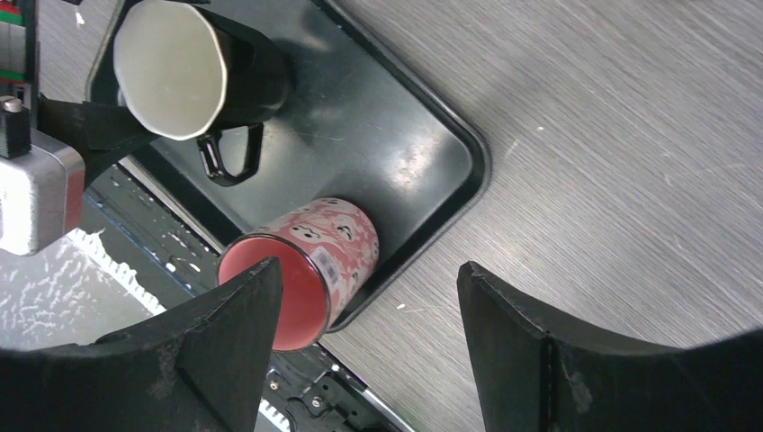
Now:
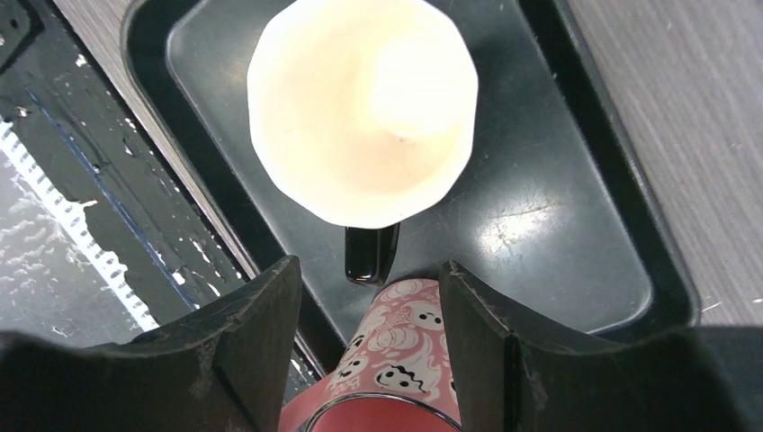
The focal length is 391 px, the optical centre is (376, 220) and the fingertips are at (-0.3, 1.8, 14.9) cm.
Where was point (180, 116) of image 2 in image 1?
[139, 147]
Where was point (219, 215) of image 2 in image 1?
[180, 208]
